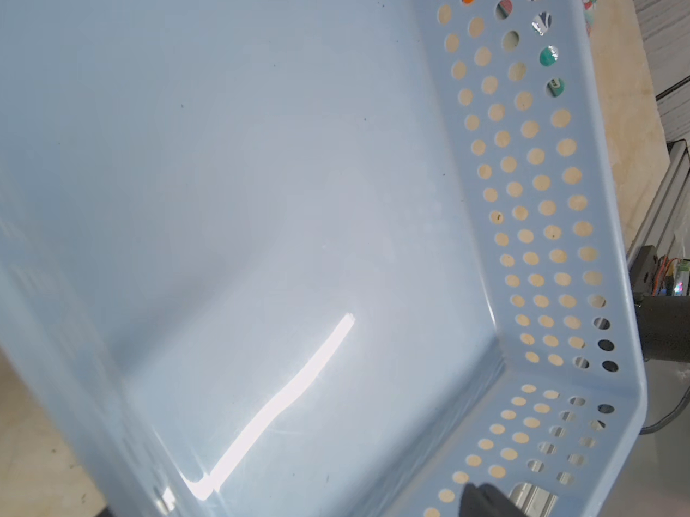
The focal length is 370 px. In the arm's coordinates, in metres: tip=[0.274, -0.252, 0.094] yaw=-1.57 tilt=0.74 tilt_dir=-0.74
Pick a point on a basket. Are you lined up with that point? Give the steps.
Basket: pixel (248, 170)
Going straight down, the gripper lands at: (214, 423)
Error right in the image ≈ 0.013 m
Error up in the image ≈ 0.101 m
Image right, in the arm's axes = (cos(yaw), sin(yaw)) = (cos(-1.57), sin(-1.57)) = (0.001, -1.000)
Image up, in the arm's axes = (-sin(yaw), cos(yaw)) = (1.000, 0.001)
Move = error right × image right + error up × image up = 0.013 × (0.001, -1.000) + 0.101 × (1.000, 0.001) = (0.101, -0.013) m
Target = tip + move = (0.274, -0.252) + (0.101, -0.013) = (0.375, -0.265) m
Distance to move = √(0.101² + (-0.013)²) = 0.102 m
Lined up (within 0.02 m)? 0.102 ≥ 0.02, so no
